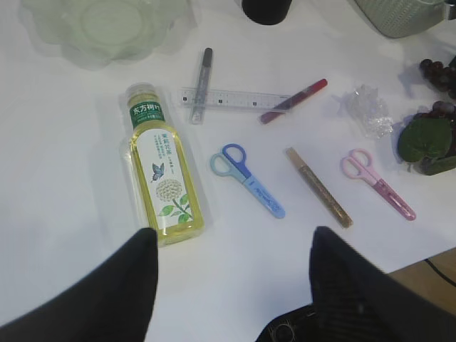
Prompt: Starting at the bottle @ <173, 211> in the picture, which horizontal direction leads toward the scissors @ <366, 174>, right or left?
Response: right

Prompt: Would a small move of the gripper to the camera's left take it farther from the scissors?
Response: yes

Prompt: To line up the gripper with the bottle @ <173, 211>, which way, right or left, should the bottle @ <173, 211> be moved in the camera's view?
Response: right

